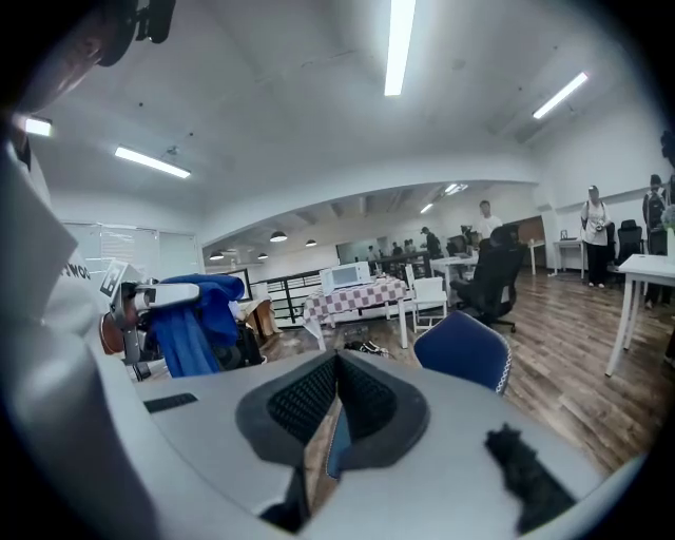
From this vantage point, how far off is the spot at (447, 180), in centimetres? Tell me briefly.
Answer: Roughly 225 cm.
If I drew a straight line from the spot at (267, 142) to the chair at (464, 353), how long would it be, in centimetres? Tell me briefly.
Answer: Close to 395 cm.
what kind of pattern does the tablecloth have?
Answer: a checkered pattern
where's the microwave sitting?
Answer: on the table with the tablecloth
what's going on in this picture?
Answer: a fisheye view from a gripper shows a big white room with a wood floor, chairs, tables and several people standing in the background.
